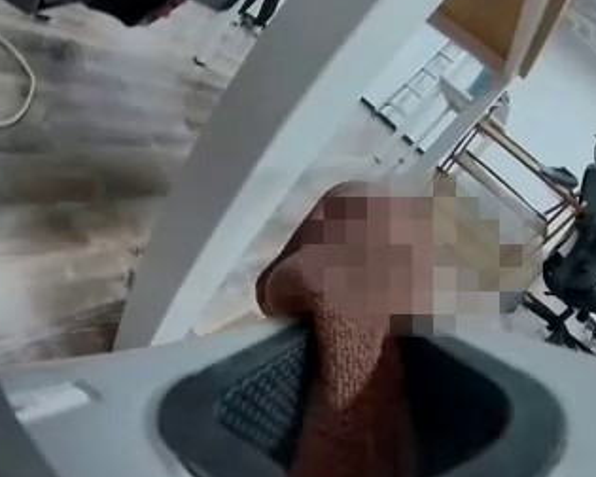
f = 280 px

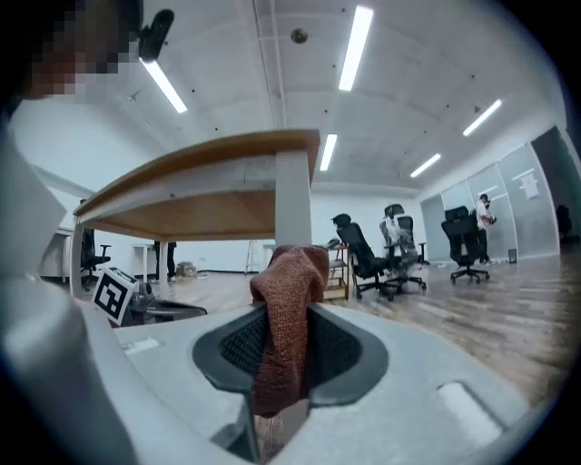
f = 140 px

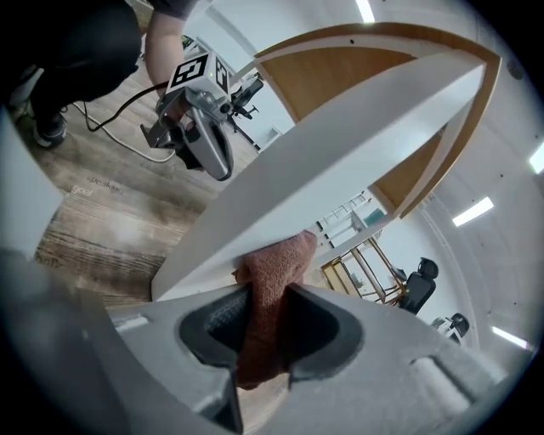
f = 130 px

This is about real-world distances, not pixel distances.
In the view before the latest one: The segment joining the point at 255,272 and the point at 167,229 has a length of 357 centimeters.
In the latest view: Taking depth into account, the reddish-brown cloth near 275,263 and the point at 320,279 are 128 centimeters apart.
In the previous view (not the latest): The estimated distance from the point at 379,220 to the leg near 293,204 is 501 centimeters.
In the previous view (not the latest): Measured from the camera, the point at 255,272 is 401 centimeters away.
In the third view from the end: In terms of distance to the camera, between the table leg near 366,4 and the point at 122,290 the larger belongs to the point at 122,290.
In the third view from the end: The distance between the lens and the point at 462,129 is 63 centimeters.
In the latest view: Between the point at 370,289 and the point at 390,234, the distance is 237 centimeters.
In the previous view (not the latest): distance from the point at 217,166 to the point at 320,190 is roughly 464 centimeters
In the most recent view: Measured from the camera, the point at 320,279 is 116 centimeters away.
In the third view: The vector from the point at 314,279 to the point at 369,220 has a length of 113 centimeters.
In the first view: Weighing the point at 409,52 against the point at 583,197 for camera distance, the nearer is the point at 583,197.
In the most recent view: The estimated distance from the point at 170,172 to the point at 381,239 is 423 centimeters.
